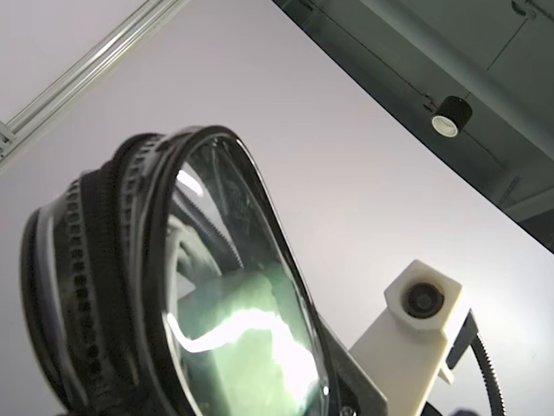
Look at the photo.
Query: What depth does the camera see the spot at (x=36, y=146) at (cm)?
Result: 79.3cm
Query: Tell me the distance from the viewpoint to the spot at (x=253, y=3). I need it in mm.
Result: 921mm
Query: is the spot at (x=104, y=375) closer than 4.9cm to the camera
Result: No
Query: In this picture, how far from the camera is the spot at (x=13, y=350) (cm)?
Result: 72.0cm
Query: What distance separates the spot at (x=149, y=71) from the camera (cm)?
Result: 85.6cm
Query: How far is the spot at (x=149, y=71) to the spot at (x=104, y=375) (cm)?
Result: 84.6cm
